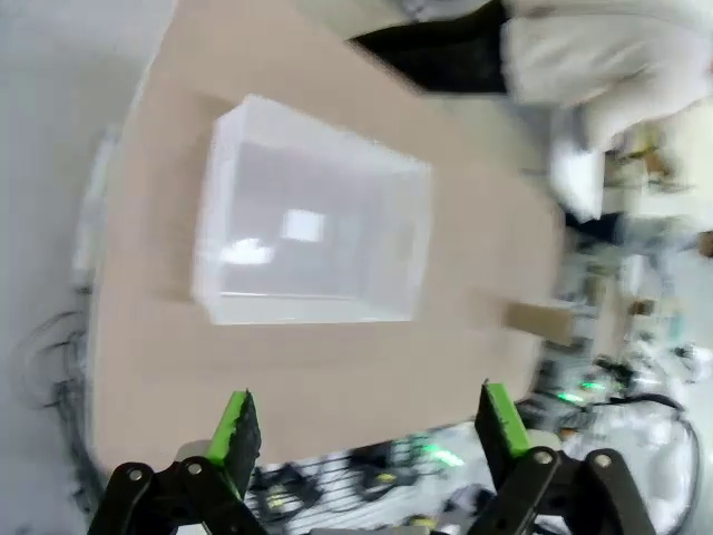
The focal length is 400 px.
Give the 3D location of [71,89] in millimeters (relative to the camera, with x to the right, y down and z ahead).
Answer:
(-731, -493, 808)

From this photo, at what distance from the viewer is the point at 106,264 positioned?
0.345 metres

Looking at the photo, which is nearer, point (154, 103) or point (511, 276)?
point (154, 103)

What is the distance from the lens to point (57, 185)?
0.829 meters

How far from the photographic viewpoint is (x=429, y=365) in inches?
31.24

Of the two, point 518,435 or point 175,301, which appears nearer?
point 518,435

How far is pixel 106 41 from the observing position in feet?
2.767

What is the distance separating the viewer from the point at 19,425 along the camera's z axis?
0.773 meters

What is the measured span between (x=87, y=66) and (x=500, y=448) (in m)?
1.207

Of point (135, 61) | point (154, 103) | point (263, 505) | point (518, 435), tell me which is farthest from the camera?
point (135, 61)

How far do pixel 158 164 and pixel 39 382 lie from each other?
87.2 centimetres

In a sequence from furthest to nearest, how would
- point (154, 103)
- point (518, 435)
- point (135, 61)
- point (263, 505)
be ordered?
point (135, 61) → point (263, 505) → point (154, 103) → point (518, 435)

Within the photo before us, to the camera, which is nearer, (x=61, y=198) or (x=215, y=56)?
(x=215, y=56)

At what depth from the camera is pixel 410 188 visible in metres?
0.578

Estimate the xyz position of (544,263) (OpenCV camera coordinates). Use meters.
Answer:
(0.673, -0.043, 1.277)

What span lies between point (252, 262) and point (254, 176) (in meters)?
0.102

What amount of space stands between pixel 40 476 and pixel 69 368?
1.175 feet

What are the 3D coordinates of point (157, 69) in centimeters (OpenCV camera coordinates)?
(-19.7, -21.4, 34.8)

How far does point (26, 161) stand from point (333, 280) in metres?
0.864

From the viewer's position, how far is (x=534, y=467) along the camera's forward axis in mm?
84

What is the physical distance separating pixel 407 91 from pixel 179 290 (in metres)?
0.499

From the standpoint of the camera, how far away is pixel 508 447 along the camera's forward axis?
0.098 m

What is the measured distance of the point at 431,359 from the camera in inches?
31.32
